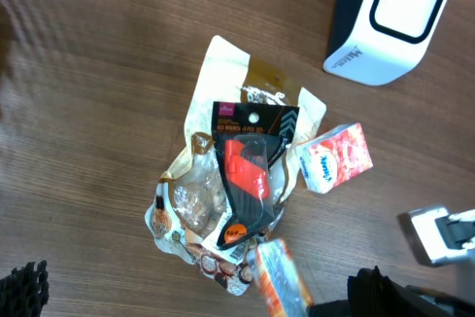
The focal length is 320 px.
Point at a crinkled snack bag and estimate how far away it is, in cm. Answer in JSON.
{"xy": [187, 217], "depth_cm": 28.9}
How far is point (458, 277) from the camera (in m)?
0.401
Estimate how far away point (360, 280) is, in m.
0.090
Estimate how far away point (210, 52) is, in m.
0.311
